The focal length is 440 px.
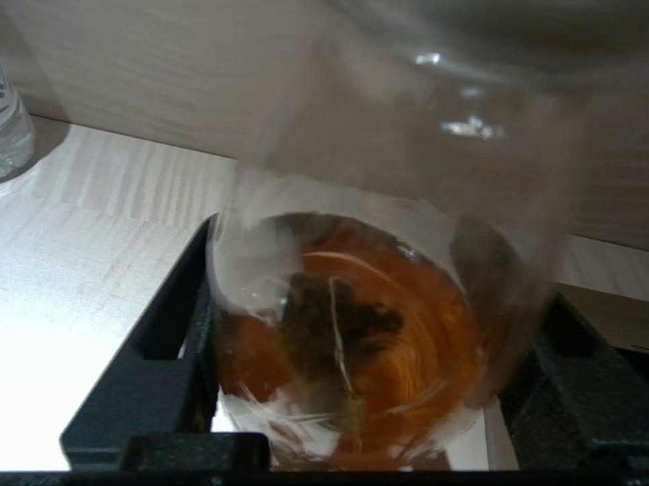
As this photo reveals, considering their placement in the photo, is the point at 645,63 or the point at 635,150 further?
the point at 635,150

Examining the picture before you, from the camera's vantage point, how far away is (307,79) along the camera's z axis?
0.881 feet

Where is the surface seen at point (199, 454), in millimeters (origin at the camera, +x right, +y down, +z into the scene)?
(-18, 30, 62)

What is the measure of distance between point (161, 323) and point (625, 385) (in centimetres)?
8.7

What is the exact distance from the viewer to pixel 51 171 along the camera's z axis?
0.28 m

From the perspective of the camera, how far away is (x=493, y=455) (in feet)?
0.73

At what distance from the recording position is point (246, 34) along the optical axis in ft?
0.79

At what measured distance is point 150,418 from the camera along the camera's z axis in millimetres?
69

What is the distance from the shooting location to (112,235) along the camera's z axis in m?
0.26

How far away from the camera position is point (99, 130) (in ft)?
1.02

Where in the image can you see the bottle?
[357, 337]

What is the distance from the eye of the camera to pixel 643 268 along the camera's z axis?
318mm

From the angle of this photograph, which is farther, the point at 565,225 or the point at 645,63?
the point at 565,225

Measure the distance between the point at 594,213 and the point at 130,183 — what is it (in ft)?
1.04

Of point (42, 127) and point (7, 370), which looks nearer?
point (7, 370)

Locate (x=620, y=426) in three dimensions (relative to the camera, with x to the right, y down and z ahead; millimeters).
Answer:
(47, 29, 69)

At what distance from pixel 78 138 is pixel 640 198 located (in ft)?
1.26

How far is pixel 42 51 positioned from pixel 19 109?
3.8 cm
